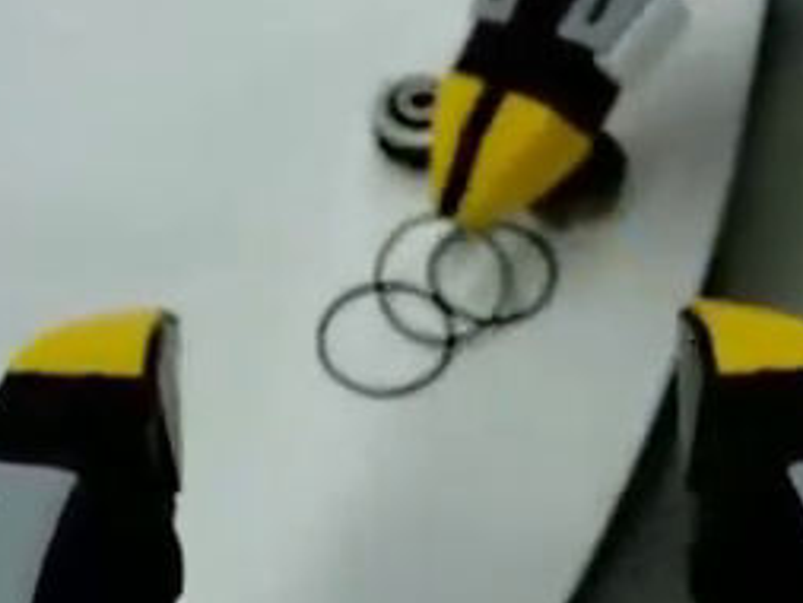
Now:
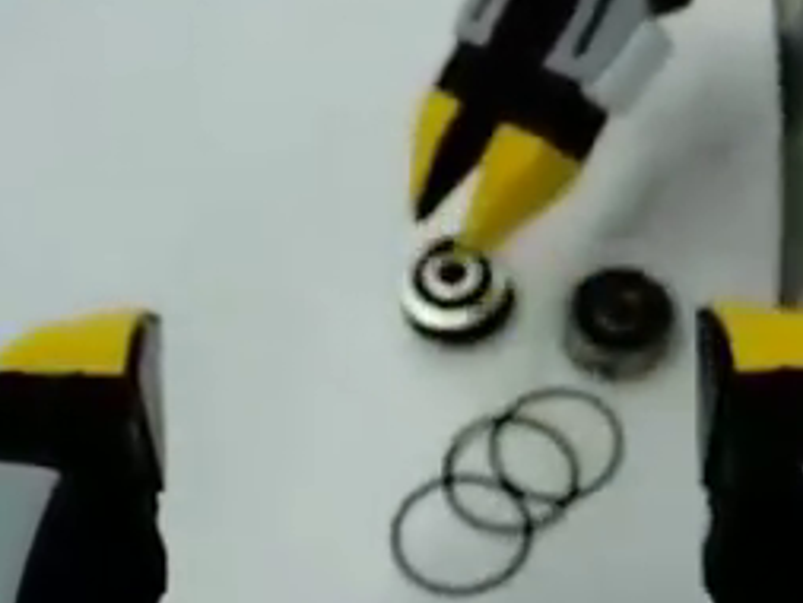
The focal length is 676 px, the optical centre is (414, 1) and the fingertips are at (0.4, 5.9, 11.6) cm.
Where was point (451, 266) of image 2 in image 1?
[423, 94]
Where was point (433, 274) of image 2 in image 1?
[405, 99]
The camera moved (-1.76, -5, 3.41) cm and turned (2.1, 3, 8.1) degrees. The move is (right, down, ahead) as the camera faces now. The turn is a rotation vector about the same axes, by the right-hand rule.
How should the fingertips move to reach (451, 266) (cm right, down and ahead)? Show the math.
Match in image 1: (423, 94)
Lens distortion: too large to triangulate
Depth by eye ≈ 23.8 cm
Right of the camera ≈ 1.4 cm
Down from the camera ≈ 9.9 cm
From the fingertips = (right, down, depth) - fingertips = (1.4, 9.9, 23.8) - (0.4, 5.9, 11.6) = (1.0, 4.0, 12.2) cm
Between the fingers? no
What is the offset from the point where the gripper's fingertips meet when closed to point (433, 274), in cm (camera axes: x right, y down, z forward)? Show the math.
Match in image 1: (405, 99)
Lens distortion: too large to triangulate
Depth by eye ≈ 23.6 cm
Right of the camera ≈ 0.7 cm
Down from the camera ≈ 10.1 cm
From the fingertips = (right, down, depth) - fingertips = (0.7, 10.1, 23.6) - (0.4, 5.9, 11.6) = (0.3, 4.2, 12.0) cm
Between the fingers? no
